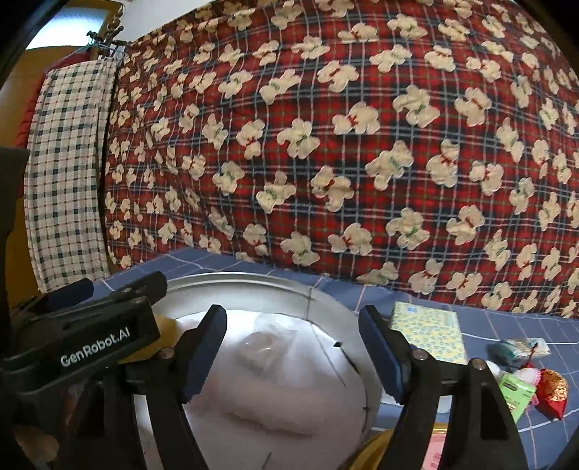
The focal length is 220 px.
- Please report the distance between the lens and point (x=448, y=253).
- 32.1cm
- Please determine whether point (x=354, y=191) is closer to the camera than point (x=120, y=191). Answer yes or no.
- yes
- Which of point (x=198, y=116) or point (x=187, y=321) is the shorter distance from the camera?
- point (x=187, y=321)
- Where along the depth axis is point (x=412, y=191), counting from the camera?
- 31.7cm
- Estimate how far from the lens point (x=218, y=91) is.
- 39.2cm
